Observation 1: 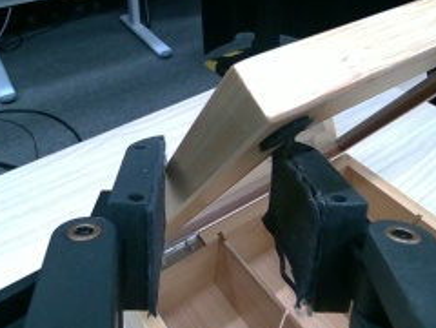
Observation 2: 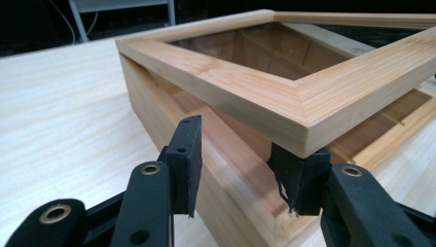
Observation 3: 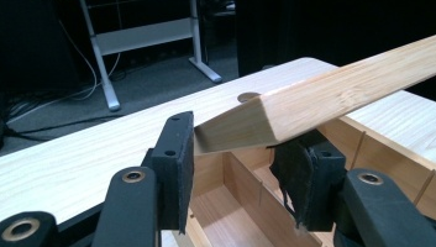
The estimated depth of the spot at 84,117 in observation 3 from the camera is 1.67m.
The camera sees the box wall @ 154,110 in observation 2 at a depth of 0.20m.
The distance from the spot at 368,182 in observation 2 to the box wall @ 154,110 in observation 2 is 0.17m.
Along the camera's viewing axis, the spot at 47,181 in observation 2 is 0.20m out.
